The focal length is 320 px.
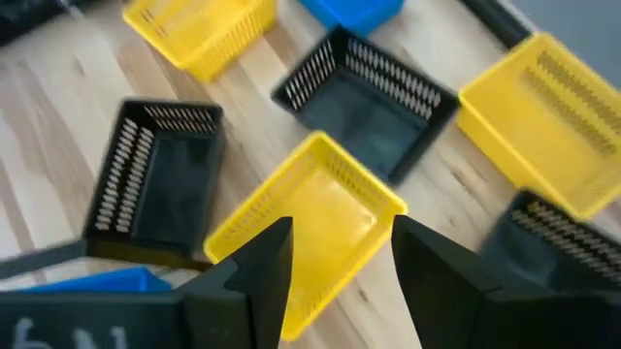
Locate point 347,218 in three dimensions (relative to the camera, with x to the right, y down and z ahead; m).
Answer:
(0.038, 0.045, 0.331)

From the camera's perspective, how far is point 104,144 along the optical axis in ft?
1.242

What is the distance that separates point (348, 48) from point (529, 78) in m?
0.201

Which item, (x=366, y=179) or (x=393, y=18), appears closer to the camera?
(x=366, y=179)

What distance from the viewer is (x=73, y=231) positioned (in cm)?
35.2

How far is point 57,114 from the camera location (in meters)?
0.395

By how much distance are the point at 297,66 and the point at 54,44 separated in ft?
1.181

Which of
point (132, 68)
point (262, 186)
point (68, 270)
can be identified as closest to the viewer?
point (262, 186)

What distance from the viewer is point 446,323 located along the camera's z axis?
71 mm

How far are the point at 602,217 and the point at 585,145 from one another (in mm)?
75

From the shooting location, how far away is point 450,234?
0.320 m

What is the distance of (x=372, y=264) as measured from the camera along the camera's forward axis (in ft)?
1.046

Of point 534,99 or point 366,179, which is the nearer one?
point 366,179

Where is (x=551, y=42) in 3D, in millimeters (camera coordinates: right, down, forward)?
(236, -132, 306)

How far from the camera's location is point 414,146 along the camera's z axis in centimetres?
33.9

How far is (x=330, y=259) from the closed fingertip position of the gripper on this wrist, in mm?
223

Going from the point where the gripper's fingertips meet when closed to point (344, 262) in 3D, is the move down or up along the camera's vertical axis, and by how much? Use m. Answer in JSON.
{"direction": "down", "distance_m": 0.068}

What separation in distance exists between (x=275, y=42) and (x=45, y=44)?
32.1 centimetres

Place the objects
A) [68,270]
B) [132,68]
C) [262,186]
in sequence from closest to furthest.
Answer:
[262,186] → [68,270] → [132,68]

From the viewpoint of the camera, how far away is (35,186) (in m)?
0.370

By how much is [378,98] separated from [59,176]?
390mm

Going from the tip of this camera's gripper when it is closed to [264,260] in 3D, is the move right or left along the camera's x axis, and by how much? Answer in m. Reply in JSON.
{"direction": "left", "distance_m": 0.021}

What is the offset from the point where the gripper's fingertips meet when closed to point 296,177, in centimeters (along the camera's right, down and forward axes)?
(-2.6, -1.7, 21.6)

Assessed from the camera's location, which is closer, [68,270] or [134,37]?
[68,270]

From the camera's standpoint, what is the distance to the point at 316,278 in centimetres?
31.8

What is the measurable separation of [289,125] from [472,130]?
0.644 ft

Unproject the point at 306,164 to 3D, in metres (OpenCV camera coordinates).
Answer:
(-0.006, -0.012, 0.319)
